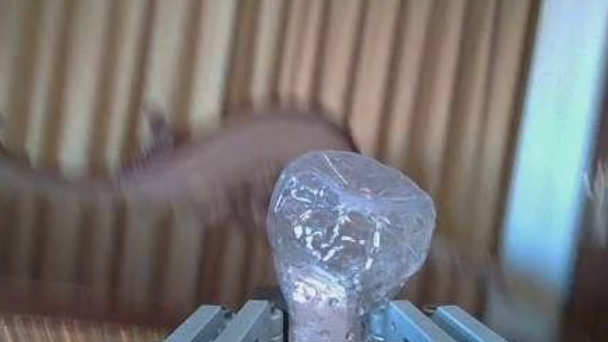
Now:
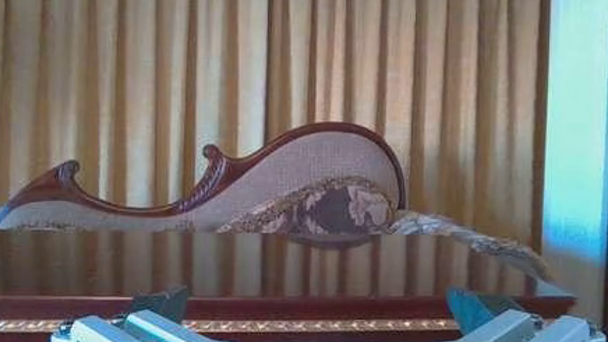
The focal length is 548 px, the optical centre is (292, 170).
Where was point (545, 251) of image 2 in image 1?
[505, 274]
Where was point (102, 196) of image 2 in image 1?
[30, 159]
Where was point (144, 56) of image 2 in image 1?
[96, 6]
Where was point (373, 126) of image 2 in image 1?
[338, 116]
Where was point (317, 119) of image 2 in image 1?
[280, 100]
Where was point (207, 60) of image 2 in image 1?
[166, 20]
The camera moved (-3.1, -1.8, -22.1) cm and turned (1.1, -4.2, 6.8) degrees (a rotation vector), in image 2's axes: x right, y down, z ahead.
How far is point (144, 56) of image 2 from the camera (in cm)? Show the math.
In image 1: (96, 6)
Lens distortion: small
With the camera's turn undone = (96, 6) rotated by (-1.1, 4.2, -6.8) degrees = (124, 42)
Shift in x = 124 - 144 = -20 px
Pixels from centre = 124 - 292 = -168 px
Depth = (focal length · move right - pixels from centre · move ahead) / shift = (548 · (-3.1) - (-168) · (-22.1)) / (-20) = (-1698.8 - 3712.8) / (-20) = -5411.6 / (-20) = 270.6 cm
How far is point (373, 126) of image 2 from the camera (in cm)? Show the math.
In image 1: (338, 116)
Lens distortion: small
With the camera's turn undone = (338, 116) rotated by (-1.1, 4.2, -6.8) degrees = (372, 119)
Shift in y = 119 - 126 = -7 px, too small to triangulate
Estimated depth ≈ 287.3 cm
